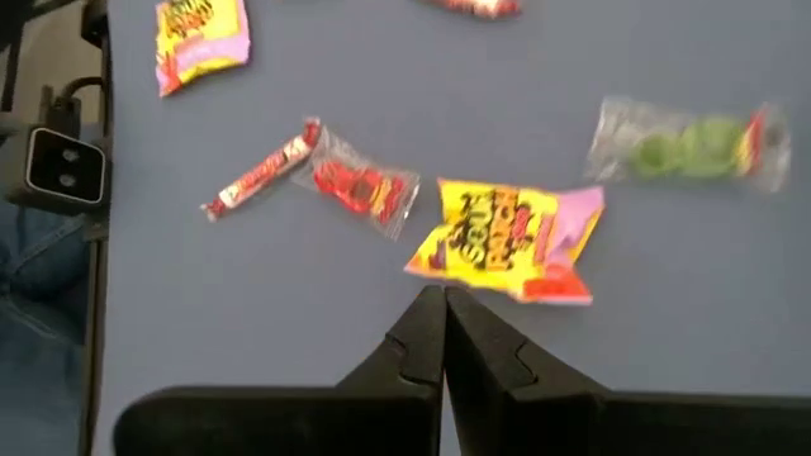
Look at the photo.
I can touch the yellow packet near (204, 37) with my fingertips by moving 15 cm to the left, 8 cm up and 21 cm forward.
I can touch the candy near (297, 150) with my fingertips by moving 8 cm to the left, 2 cm up and 14 cm forward.
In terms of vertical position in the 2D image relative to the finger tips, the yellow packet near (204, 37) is further up.
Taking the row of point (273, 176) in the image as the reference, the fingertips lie below it.
